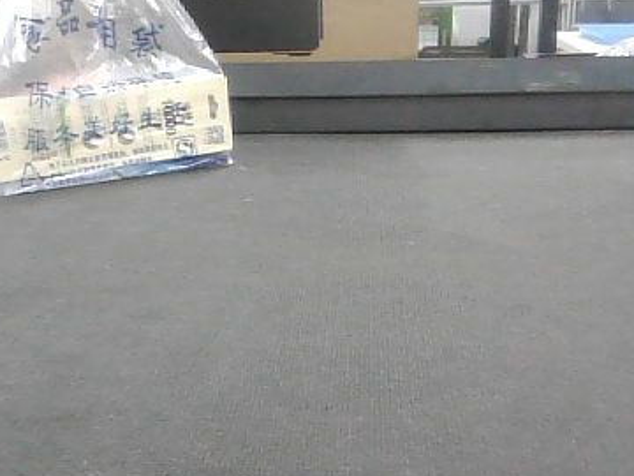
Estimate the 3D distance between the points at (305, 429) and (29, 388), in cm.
14.0
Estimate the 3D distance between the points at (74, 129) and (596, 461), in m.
0.60
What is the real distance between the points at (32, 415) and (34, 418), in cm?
0.3
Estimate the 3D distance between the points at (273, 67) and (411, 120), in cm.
16.9
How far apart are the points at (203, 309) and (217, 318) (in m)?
0.02
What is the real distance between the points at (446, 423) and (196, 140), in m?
0.55
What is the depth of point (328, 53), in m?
1.00
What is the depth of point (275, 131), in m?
1.00
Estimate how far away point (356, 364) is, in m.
0.44
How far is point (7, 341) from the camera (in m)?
0.48
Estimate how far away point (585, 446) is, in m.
0.37
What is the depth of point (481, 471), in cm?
34.8
